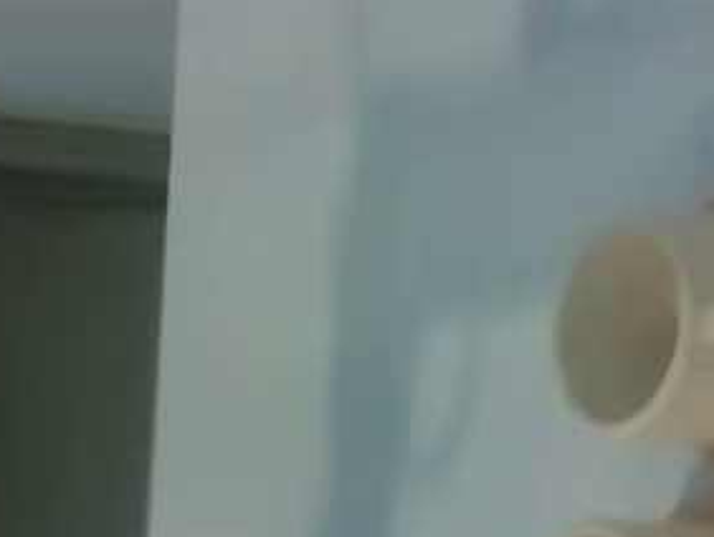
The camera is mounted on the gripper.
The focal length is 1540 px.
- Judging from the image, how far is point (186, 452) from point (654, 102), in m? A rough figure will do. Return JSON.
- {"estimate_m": 0.39}
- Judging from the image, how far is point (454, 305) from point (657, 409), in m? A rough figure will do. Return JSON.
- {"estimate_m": 0.18}
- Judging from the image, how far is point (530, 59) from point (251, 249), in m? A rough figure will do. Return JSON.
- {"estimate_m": 0.23}
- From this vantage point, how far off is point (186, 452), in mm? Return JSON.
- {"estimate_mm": 754}
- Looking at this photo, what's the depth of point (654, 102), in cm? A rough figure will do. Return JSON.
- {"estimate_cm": 43}
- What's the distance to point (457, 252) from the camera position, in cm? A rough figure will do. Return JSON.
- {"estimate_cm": 52}
